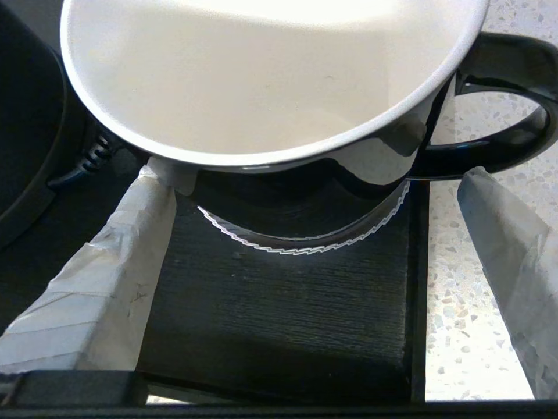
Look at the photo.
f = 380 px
Query: What depth does the camera see the spot at pixel (550, 196) at (centimetres)? Answer in a sentence.
Result: The distance from the camera to the spot at pixel (550, 196) is 15.6 cm.
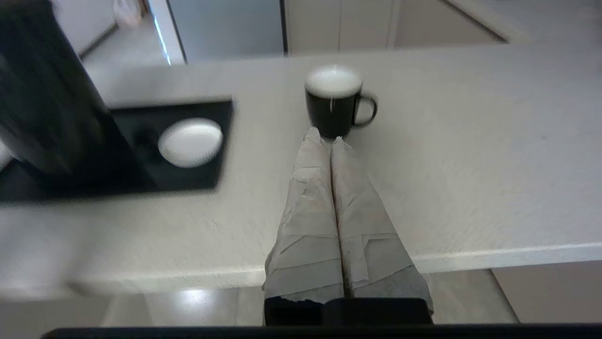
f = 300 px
Query: What depth does the camera see the spot at pixel (519, 81) at (centimetres)? Answer in a sentence.
Result: The distance from the camera to the spot at pixel (519, 81) is 63.7 cm.
